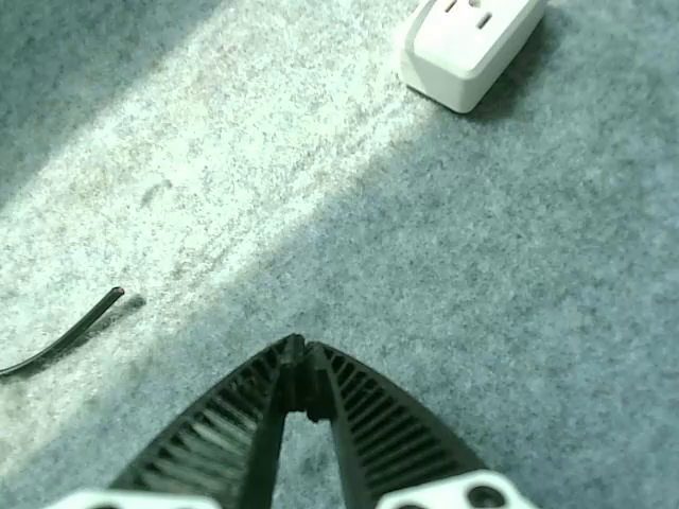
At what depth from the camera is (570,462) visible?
13.1 centimetres

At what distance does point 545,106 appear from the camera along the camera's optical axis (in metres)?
0.157

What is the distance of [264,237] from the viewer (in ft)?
0.538

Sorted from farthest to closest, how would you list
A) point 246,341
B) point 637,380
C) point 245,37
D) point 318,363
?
point 245,37 > point 246,341 > point 637,380 > point 318,363

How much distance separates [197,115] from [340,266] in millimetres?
82

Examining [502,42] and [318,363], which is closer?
[318,363]

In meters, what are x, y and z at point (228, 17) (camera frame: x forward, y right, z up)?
(0.190, -0.048, 0.094)

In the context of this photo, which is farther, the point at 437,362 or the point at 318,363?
the point at 437,362

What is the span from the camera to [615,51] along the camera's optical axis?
6.21 inches

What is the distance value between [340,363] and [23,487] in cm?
12.5

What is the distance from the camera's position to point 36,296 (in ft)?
0.572

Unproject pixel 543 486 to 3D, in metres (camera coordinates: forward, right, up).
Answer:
(0.131, 0.052, -0.063)

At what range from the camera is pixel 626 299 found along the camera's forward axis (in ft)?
0.456

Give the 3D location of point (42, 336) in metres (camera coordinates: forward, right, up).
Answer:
(0.170, -0.109, -0.029)

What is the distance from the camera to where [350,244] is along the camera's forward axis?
6.20 inches

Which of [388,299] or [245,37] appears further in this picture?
[245,37]

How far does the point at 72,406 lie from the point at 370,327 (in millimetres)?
104

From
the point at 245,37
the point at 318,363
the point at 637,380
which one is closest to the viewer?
the point at 318,363

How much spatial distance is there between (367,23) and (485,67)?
5.7cm

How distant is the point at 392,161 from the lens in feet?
0.532

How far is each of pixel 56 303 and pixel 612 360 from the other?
183 mm

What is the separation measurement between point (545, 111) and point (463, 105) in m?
0.028

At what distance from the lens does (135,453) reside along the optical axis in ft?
0.504
